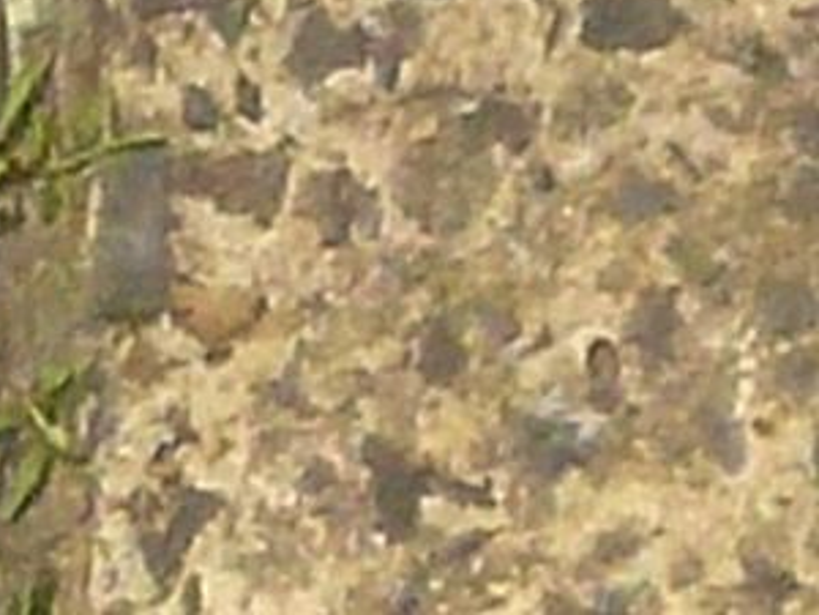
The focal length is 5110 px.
Prompt: I'm about to grab the dark pebble located at column 132, row 239. How wide is it in inches?
Response: 0.4 inches

Prompt: how far away is the green seedling located at column 25, row 146 from the dark pebble located at column 132, row 239
Report lengths in inches.
Response: 0.7 inches

Prompt: What does the dark pebble located at column 132, row 239 measure lengthwise in inches?
Response: 0.8 inches

